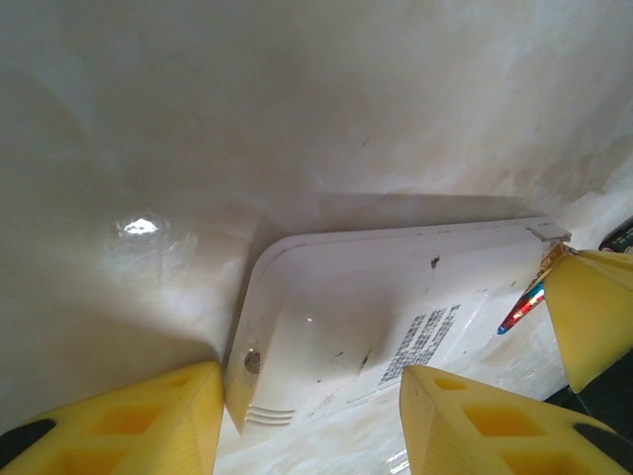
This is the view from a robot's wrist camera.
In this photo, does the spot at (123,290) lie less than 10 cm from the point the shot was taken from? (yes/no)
Yes
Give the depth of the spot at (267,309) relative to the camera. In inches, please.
3.0
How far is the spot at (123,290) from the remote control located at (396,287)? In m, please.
0.053
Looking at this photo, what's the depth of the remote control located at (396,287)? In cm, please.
8.2
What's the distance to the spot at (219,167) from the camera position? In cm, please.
6.5
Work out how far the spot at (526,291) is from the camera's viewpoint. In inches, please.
5.2
